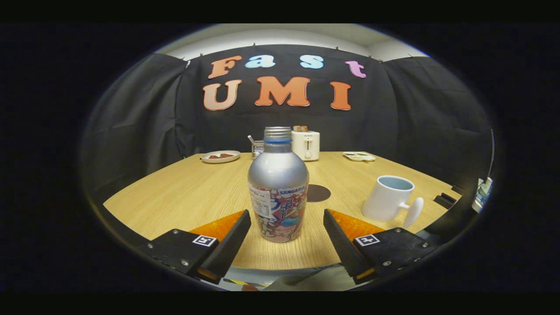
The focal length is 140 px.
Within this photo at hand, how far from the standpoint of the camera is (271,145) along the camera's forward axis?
0.434 ft

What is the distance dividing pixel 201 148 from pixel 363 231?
106.0 cm

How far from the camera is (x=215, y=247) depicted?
0.235 feet

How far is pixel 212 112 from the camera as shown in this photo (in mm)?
817

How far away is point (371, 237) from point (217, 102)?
101.6 centimetres

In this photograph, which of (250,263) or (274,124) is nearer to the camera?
(250,263)

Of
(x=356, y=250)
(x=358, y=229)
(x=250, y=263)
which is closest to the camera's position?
(x=356, y=250)

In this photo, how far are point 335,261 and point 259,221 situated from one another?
0.111 metres

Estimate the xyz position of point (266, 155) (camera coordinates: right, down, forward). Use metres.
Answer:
(-0.016, -0.008, 0.136)

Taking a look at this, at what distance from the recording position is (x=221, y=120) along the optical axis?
83.2 cm

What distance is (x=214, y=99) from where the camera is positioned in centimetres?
78.8

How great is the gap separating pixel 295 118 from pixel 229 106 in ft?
1.390

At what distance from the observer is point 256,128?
0.829 metres

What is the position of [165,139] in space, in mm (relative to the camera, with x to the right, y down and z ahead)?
(-870, -200, 783)

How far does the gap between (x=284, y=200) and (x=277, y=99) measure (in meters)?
0.782

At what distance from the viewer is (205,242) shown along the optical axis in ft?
0.228

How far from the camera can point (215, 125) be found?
0.846m

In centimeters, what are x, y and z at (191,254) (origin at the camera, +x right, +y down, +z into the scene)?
(-5.3, 6.0, 5.2)

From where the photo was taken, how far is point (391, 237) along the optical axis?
6.2 cm

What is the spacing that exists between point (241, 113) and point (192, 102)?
1.414 ft

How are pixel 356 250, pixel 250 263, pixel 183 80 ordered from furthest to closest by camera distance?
pixel 183 80 > pixel 250 263 > pixel 356 250

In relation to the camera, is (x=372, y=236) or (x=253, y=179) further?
(x=253, y=179)

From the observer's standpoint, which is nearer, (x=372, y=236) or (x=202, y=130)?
(x=372, y=236)
